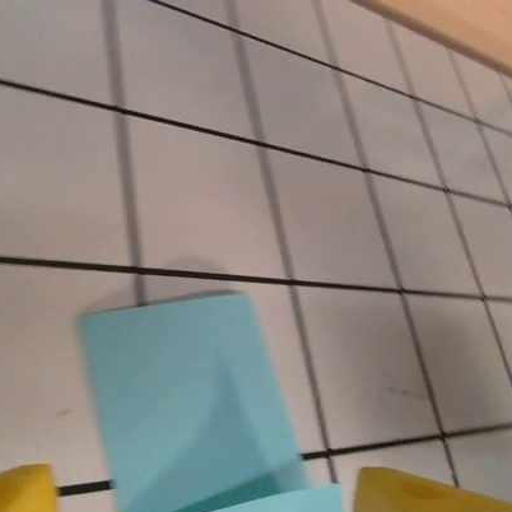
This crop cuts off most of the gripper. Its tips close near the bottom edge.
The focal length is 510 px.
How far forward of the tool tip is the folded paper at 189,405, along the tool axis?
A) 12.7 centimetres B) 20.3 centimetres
A) 12.7 centimetres
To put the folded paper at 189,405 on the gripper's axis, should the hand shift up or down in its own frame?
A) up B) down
B) down
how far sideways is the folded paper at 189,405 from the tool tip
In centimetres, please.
Left: 0.6 centimetres.
